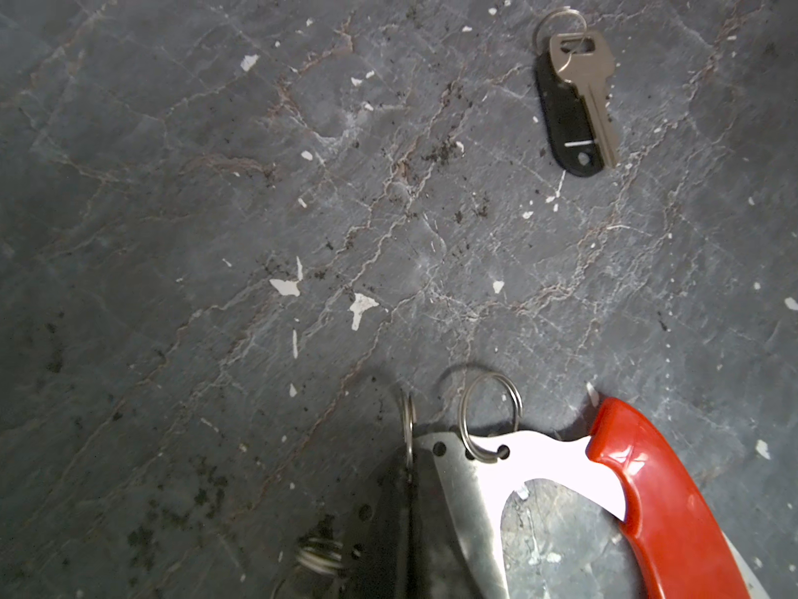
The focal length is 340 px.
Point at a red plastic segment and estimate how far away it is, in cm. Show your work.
Location: (671, 529)
Opposite edges: (621, 524), (697, 489)
Size in pixels = √((697 − 621)² + (524 − 489)²) = 84 px
Physical size ≈ 2.6 cm
Distance from the camera = focal length × physical size / size in pixels = 340 × 2.6 / 84 = 10.5 cm
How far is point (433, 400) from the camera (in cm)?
10.6
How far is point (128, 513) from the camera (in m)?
0.094
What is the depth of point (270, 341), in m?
0.104
